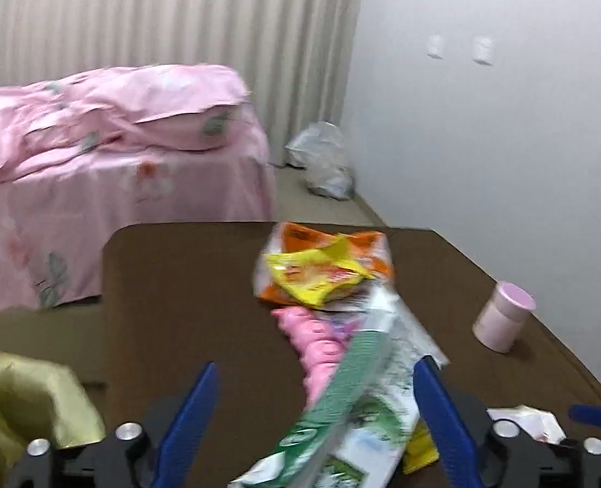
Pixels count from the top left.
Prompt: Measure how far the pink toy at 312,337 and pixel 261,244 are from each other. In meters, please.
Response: 0.190

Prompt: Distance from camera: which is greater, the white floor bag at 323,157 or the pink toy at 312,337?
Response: white floor bag

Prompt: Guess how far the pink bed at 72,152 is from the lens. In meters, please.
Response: 0.465

